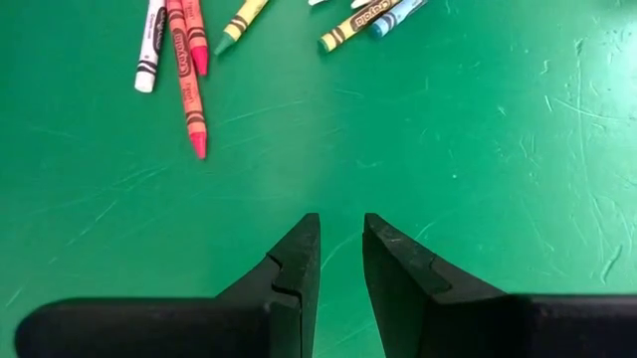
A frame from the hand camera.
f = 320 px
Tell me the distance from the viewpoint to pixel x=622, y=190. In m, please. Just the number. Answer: 0.166
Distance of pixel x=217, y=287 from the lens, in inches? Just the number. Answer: 6.0
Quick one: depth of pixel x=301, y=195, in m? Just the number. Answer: 0.162
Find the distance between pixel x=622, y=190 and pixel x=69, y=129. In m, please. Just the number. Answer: 0.290
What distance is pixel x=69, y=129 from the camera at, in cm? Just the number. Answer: 16.5
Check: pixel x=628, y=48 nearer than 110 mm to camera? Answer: no
